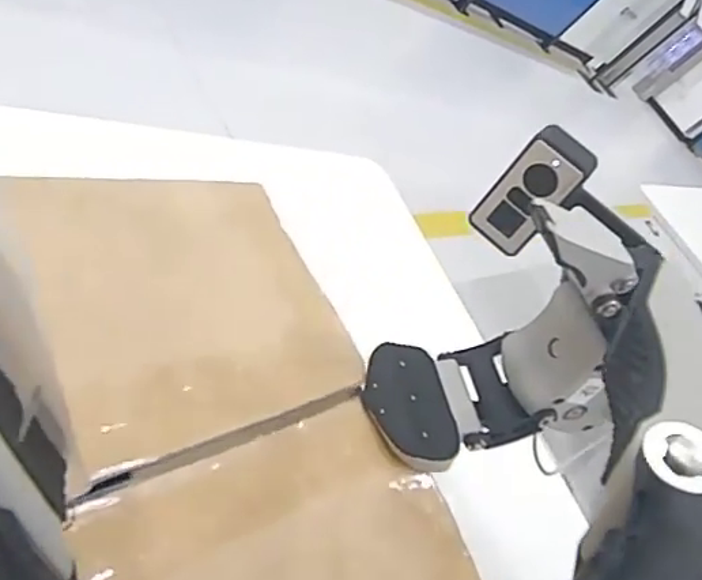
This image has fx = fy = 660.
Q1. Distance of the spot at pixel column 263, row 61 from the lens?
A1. 208.5 centimeters

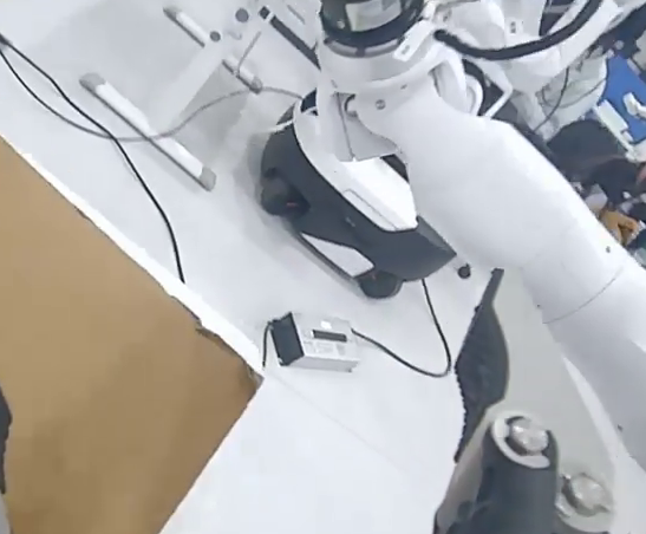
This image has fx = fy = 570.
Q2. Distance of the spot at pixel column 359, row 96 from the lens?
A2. 38.7 centimeters

